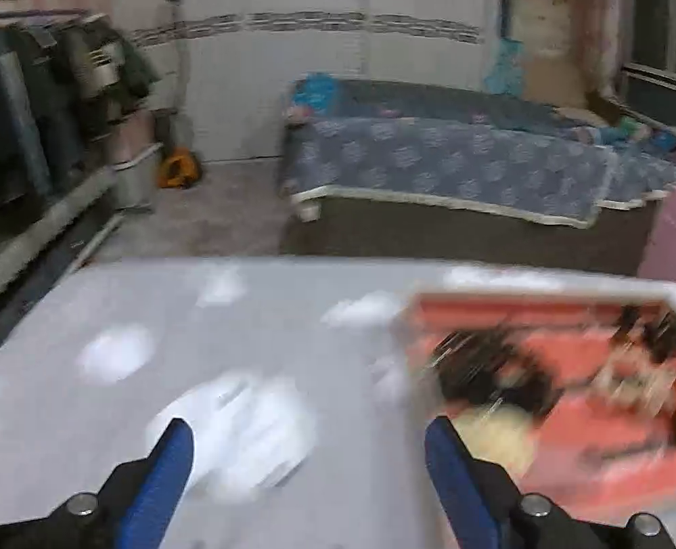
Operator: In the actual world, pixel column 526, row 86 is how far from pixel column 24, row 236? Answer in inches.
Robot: 145.1
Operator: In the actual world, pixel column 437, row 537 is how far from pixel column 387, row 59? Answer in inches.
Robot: 134.1
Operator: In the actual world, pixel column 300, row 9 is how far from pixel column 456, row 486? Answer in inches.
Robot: 135.5
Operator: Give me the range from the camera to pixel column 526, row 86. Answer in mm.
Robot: 3083
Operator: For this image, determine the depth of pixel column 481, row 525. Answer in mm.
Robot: 71
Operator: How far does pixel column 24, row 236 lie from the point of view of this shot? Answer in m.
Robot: 1.349
